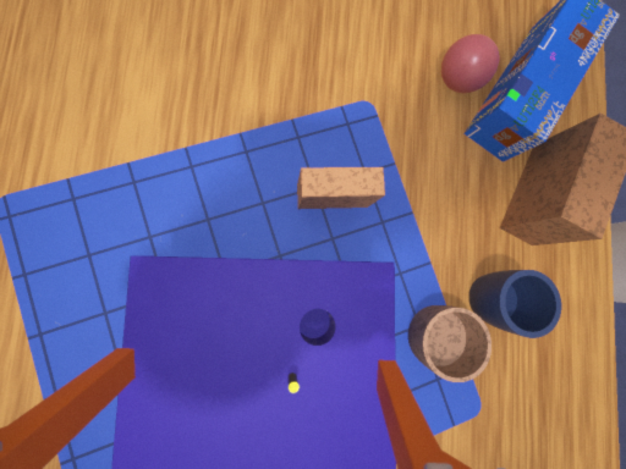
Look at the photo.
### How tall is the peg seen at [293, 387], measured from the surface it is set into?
1.4 cm

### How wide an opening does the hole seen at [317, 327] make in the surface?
2.0 cm

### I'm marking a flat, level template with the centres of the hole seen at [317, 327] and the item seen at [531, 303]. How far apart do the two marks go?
15.4 cm

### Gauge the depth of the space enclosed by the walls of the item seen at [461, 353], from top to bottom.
2.4 cm

